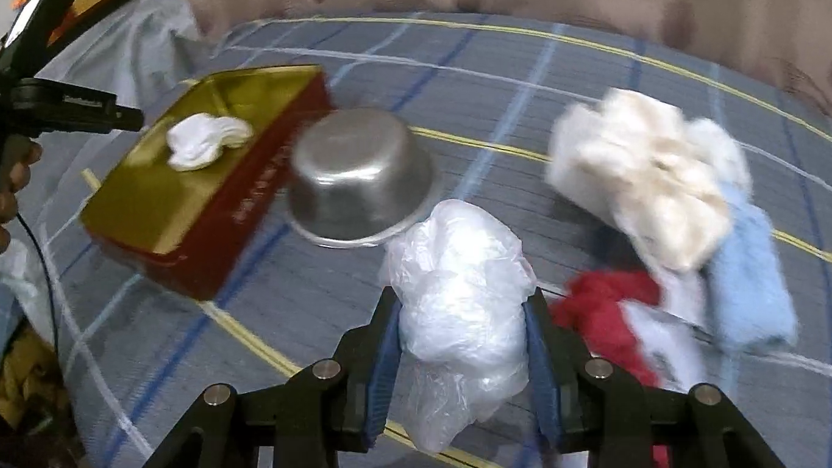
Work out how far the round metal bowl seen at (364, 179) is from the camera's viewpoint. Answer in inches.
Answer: The round metal bowl seen at (364, 179) sits about 9.3 inches away.
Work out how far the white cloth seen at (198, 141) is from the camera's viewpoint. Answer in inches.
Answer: The white cloth seen at (198, 141) sits about 11.4 inches away.
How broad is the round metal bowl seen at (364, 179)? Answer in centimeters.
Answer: Best guess: 10.5 centimeters.
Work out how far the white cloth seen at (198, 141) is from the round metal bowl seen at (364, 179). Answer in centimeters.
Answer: About 19.8 centimeters apart.
